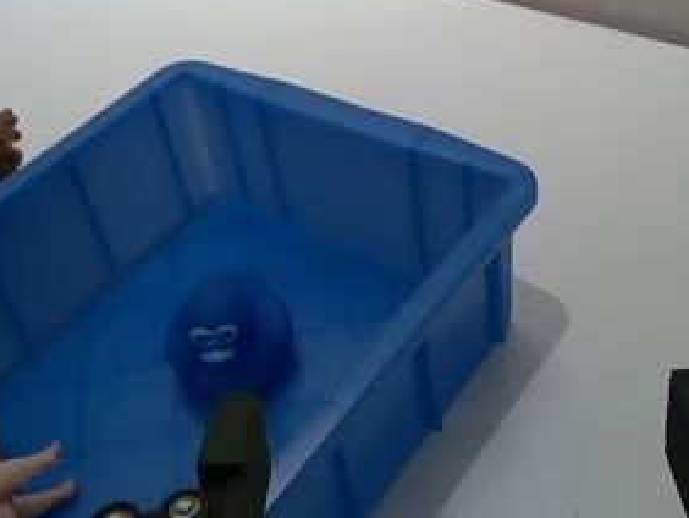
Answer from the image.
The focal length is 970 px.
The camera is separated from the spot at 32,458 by 33.5 centimetres.
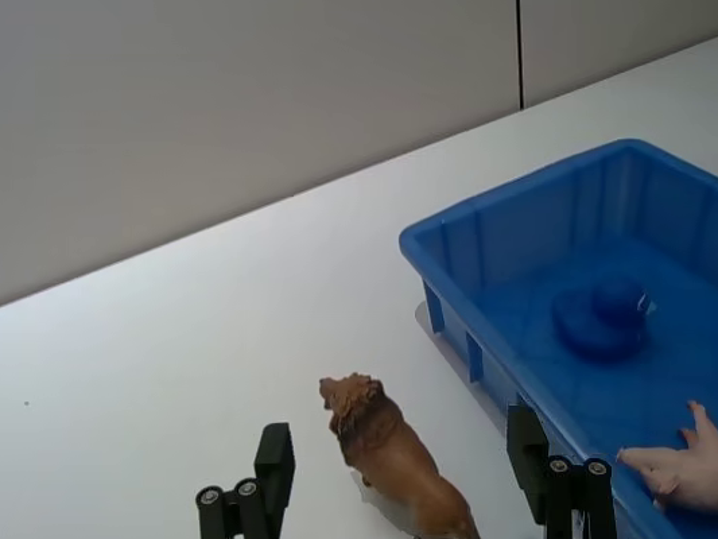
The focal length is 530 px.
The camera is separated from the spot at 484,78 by 52.6 centimetres.
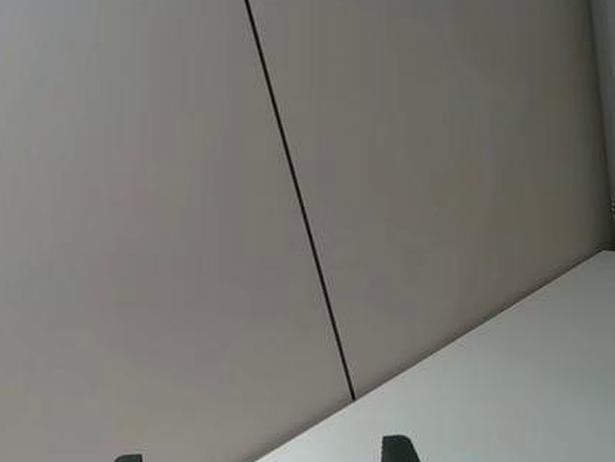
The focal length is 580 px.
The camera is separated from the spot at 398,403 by 57.2 centimetres.
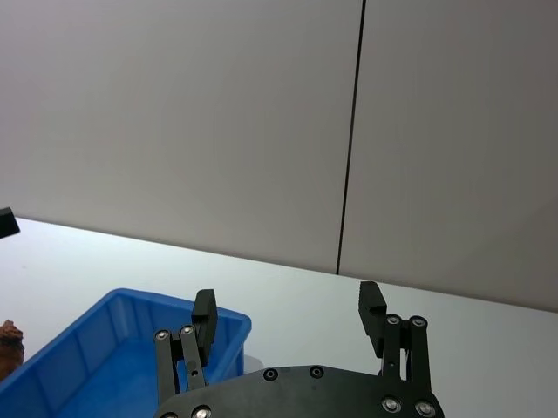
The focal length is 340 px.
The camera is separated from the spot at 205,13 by 47.6 centimetres.
